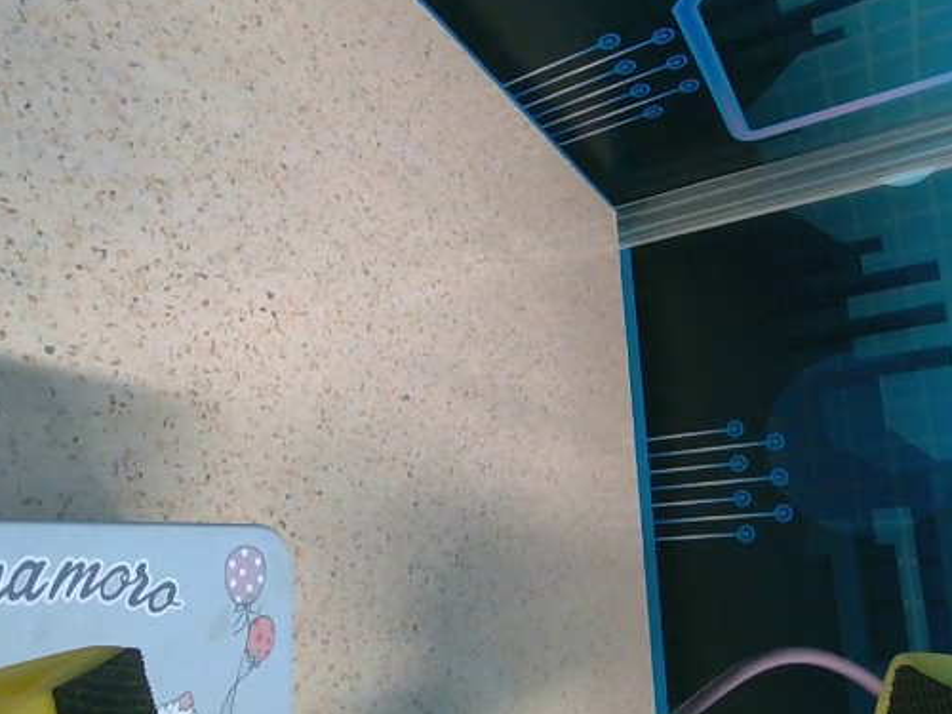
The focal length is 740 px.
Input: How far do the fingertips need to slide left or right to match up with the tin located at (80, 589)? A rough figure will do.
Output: Left by 101 mm.
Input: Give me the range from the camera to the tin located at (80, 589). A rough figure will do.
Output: 173 mm.
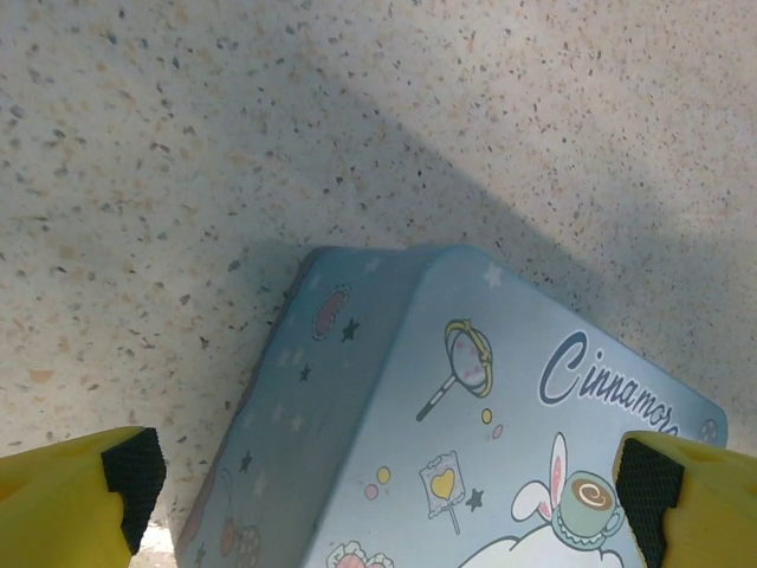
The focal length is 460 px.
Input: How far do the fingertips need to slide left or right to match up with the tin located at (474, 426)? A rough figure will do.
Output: Right by 22 mm.
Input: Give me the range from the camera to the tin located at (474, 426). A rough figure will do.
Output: 113 mm.
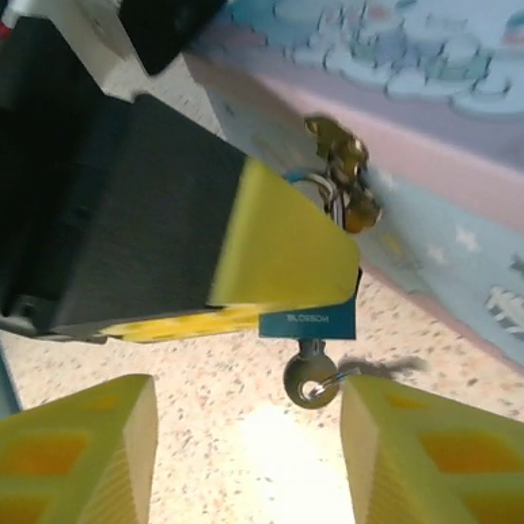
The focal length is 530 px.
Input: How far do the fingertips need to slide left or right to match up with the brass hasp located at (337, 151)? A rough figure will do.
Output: Right by 23 mm.
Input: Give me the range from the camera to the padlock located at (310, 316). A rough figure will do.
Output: 131 mm.
